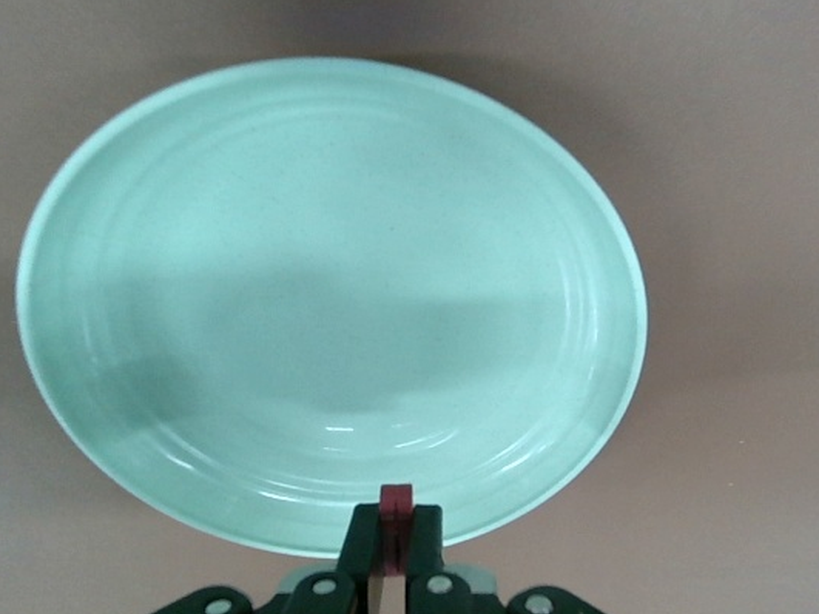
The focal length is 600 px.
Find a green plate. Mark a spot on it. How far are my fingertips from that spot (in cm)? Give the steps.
Where the fingertips would meet: pixel (396, 538), depth ≈ 16.4 cm
Green plate: pixel (316, 281), depth ≈ 19.9 cm
Forward = object depth - fingertip depth = 19.9 - 16.4 = 3.5 cm
Right of the fingertips ≈ -2.8 cm
Down from the fingertips ≈ -7.2 cm
Total distance = sqrt(forward^2 + right^2 + down^2) = sqrt(3.5^2 + (-2.8)^2 + (-7.2)^2) = 8.5 cm
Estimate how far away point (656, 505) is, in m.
0.283
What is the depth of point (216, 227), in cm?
18.5
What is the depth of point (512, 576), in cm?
30.7
